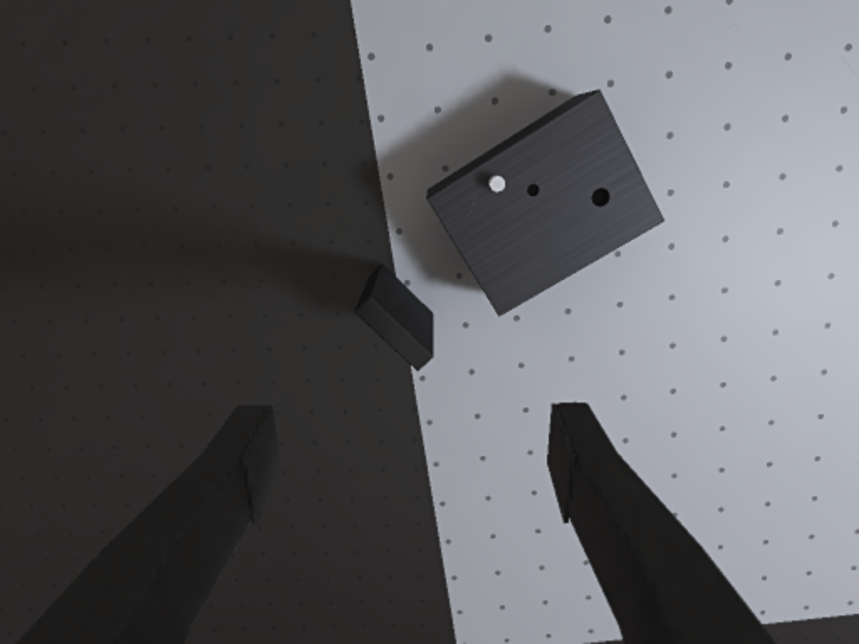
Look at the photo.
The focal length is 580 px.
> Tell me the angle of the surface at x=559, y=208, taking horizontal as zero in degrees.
0°
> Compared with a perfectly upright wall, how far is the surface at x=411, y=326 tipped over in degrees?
1°
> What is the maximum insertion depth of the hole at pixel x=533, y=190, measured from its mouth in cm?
0.7 centimeters
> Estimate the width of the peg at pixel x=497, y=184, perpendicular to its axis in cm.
0.6 centimeters
